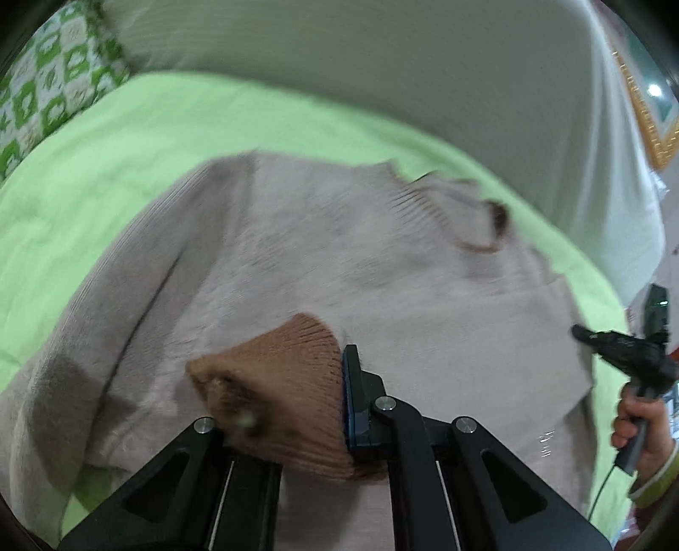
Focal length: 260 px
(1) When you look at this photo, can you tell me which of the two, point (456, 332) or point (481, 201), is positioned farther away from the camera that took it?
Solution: Point (481, 201) is the more distant one.
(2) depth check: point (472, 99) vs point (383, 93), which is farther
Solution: Point (383, 93), I'd say.
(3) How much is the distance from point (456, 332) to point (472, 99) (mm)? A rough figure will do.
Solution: About 240mm apart.
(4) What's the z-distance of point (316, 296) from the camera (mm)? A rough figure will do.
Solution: Around 150mm.
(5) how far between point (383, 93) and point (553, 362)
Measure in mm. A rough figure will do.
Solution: About 338mm, straight-line.
